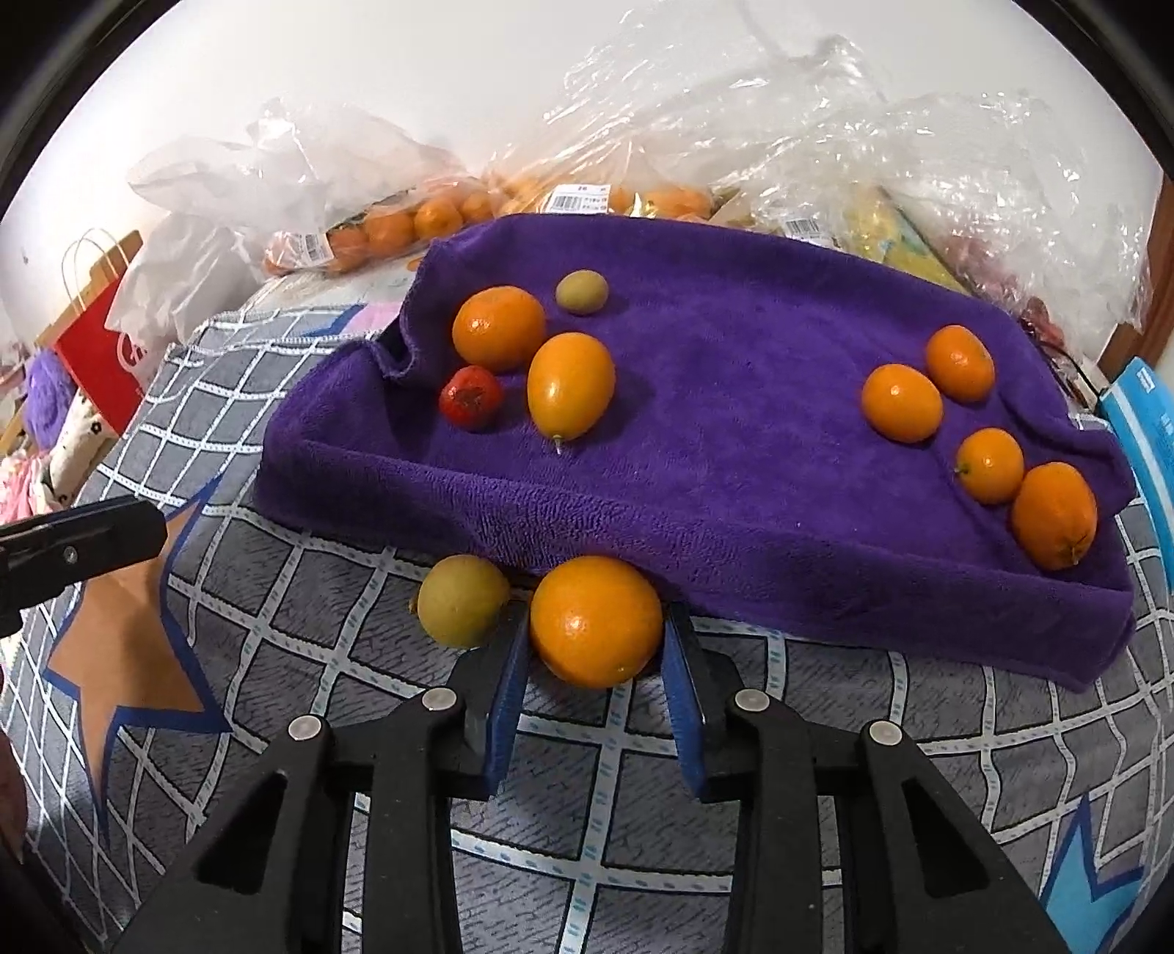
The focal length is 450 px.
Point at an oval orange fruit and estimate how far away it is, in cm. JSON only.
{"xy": [571, 386], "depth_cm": 14.9}
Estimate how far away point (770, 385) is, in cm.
18.1
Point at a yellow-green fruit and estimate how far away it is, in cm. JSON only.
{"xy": [461, 601], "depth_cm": 11.2}
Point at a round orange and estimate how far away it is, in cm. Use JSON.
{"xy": [596, 621], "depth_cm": 10.1}
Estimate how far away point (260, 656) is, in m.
0.116
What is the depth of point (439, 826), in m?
0.051
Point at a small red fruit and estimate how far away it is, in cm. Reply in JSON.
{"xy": [471, 396], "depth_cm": 15.7}
